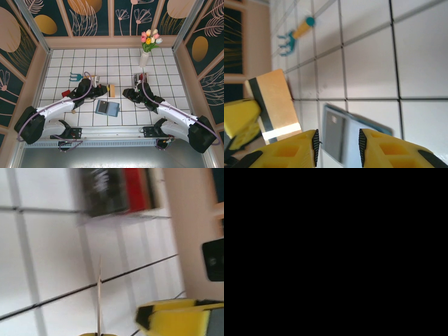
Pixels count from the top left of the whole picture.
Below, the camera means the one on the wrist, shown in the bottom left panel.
<question>Length of the straight line joining the spot at pixel 74,332 and the spot at pixel 118,302? (in metres)</question>
<answer>0.109</answer>
<question>How far from the camera would you say the spot at pixel 191,206 is? (in metres)</question>
<answer>0.682</answer>
<question>Which is closer to the camera if you compare the spot at pixel 66,221 and the spot at pixel 191,185?</question>
<answer>spot at pixel 66,221</answer>
<question>Check whether the spot at pixel 118,302 lies at a greater depth than the spot at pixel 74,332.</question>
<answer>Yes</answer>
<question>Next: the spot at pixel 125,324 or the spot at pixel 198,319, which is closer to the camera?</question>
<answer>spot at pixel 198,319</answer>
<question>How far is the spot at pixel 66,221 away from the spot at pixel 191,206? (in metres)</question>
<answer>0.479</answer>
